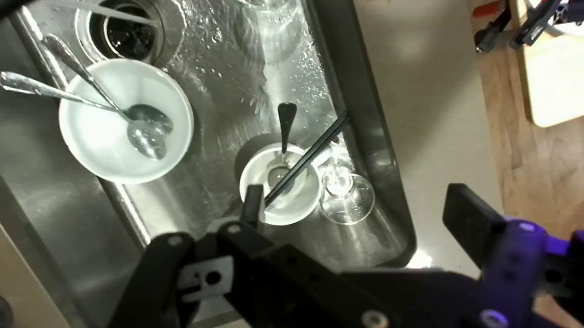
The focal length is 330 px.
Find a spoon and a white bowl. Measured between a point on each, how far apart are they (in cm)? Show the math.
Spoon: pixel (147, 139), depth ~ 45.7 cm
White bowl: pixel (134, 82), depth ~ 43.4 cm
Offset across the image ~ 7.2 cm
Depth offset = 45.7 - 43.4 = 2.3 cm
Straight-line distance = sqrt(offset across the image**2 + depth offset**2) = sqrt(7.2**2 + 2.3**2) = 7.6 cm
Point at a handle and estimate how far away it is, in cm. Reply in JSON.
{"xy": [15, 82], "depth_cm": 37.7}
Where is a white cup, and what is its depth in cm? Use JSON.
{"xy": [294, 204], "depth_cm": 47.1}
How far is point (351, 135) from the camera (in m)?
0.502
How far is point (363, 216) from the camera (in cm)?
46.6
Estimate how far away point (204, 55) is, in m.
0.478
